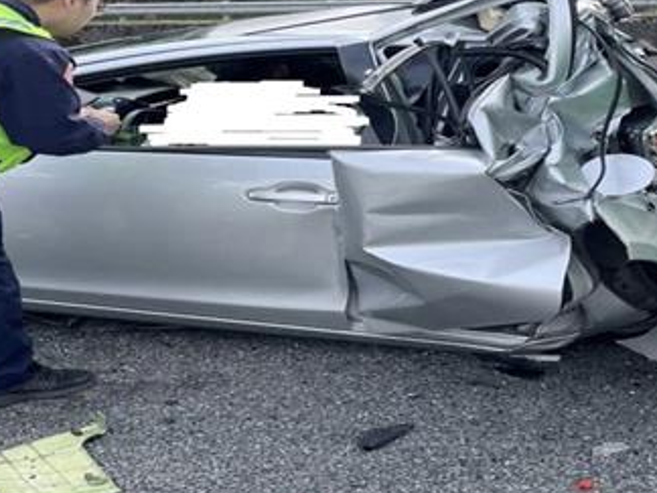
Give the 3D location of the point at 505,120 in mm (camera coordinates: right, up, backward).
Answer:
(533, 378, -3559)

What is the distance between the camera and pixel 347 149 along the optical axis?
368 centimetres

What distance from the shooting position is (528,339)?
146 inches

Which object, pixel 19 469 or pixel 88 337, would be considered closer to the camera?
pixel 19 469

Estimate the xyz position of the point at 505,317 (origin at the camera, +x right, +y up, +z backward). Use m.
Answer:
(0.53, -0.21, -3.58)

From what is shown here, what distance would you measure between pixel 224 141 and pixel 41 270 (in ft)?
2.60

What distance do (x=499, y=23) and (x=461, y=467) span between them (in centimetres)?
142

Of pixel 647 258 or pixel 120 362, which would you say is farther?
pixel 120 362

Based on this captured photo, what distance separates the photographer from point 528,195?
11.5 ft

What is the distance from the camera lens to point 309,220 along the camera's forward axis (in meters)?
3.71

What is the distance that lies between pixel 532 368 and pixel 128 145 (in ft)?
4.92

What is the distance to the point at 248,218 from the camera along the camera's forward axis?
376cm

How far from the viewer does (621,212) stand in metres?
3.45

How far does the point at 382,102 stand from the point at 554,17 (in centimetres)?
61

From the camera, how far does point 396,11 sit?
14.2 feet

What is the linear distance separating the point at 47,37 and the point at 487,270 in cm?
147

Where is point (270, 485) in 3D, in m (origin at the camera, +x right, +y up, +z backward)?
(-0.16, -0.65, -3.32)

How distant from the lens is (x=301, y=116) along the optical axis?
3822mm

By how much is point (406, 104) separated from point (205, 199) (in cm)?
71

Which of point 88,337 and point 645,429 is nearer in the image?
point 645,429

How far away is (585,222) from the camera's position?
11.3 feet
